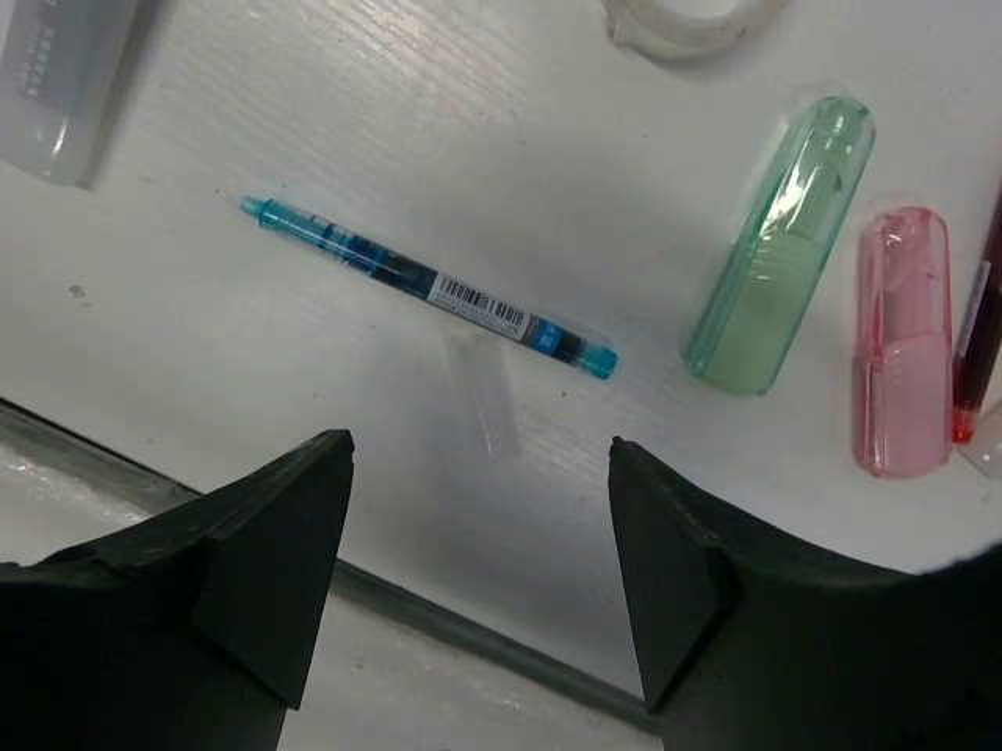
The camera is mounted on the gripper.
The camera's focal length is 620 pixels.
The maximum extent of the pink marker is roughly eight centimetres.
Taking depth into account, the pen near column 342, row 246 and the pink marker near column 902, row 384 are seventeen centimetres apart.
